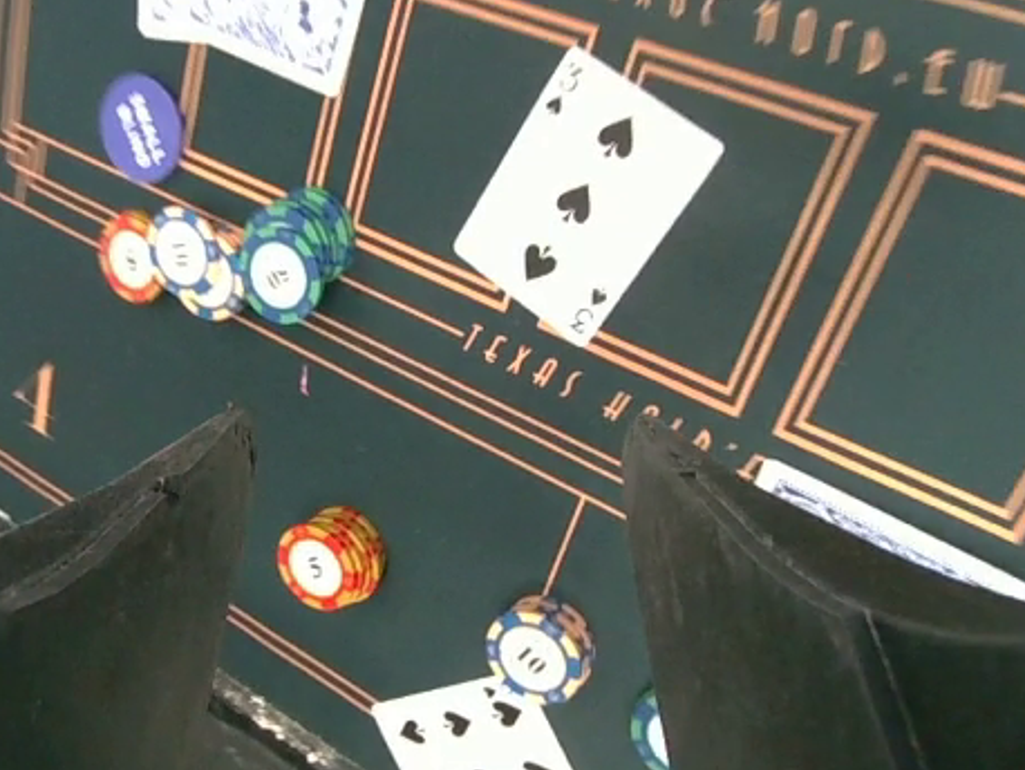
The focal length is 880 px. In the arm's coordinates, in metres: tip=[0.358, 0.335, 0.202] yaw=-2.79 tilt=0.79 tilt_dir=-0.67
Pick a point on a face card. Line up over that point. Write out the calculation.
Face card: at (603, 168)
Where the gripper would land: (680, 280)
Gap right in the image ≈ -0.029 m
Gap up in the image ≈ 0.038 m
Image right, in the arm's axes = (cos(yaw), sin(yaw)) = (cos(-2.79), sin(-2.79)) = (-0.939, -0.344)
Image up, in the arm's axes = (-sin(yaw), cos(yaw)) = (0.344, -0.939)
Move = gap right × image right + gap up × image up = -0.029 × (-0.939, -0.344) + 0.038 × (0.344, -0.939) = (0.040, -0.026) m
Goal = tip + move = (0.358, 0.335) + (0.040, -0.026) = (0.398, 0.309) m
Distance to move = √(0.040² + (-0.026)²) = 0.048 m
Already lined up (within 0.02 m)? 0.048 ≥ 0.02, so no
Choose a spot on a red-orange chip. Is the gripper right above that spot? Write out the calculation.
Red-orange chip: at (124, 254)
Where the gripper would land: (680, 280)
Gap right in the image ≈ -0.252 m
Gap up in the image ≈ -0.005 m (measured parallel to the ground, though from here the point appears above the landing spot)
Image right, in the arm's axes = (cos(yaw), sin(yaw)) = (cos(-2.79), sin(-2.79)) = (-0.939, -0.344)
Image up, in the arm's axes = (-sin(yaw), cos(yaw)) = (0.344, -0.939)
Move = gap right × image right + gap up × image up = -0.252 × (-0.939, -0.344) + (-0.005) × (0.344, -0.939) = (0.235, 0.091) m
Goal = tip + move = (0.358, 0.335) + (0.235, 0.091) = (0.593, 0.426) m
Distance to move = √(0.235² + 0.091²) = 0.252 m
Lined up (within 0.02 m)? 0.252 ≥ 0.02, so no
